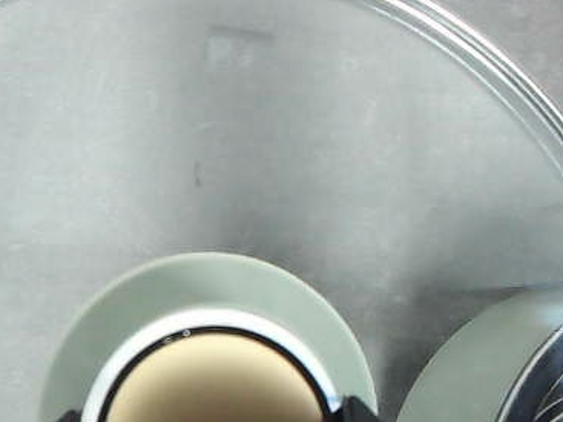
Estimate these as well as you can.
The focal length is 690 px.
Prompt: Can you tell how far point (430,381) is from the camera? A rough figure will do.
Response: Along the camera's viewing axis, point (430,381) is 40cm out.

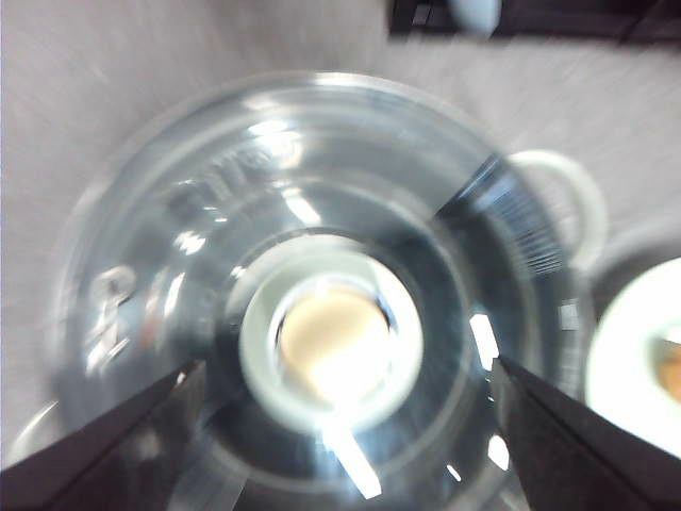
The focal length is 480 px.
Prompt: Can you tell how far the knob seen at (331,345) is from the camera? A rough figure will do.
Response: Along the camera's viewing axis, the knob seen at (331,345) is 17cm out.

